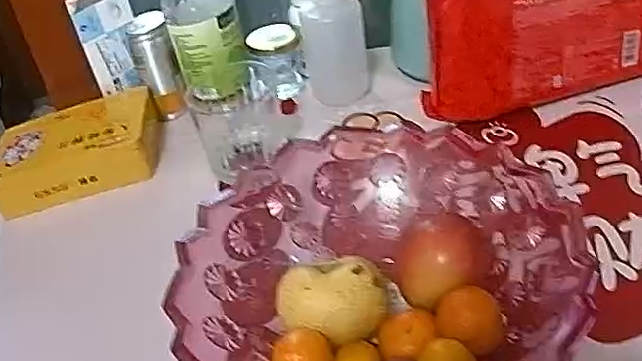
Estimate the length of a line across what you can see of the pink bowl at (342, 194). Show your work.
True size ≈ 26.8 cm
Opposite edges: (166, 296), (592, 289)
Apparent size = √((592 - 166)² + (296 - 289)²) = 426 px
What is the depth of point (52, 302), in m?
0.463
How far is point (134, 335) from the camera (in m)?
0.437
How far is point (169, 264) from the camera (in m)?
0.482
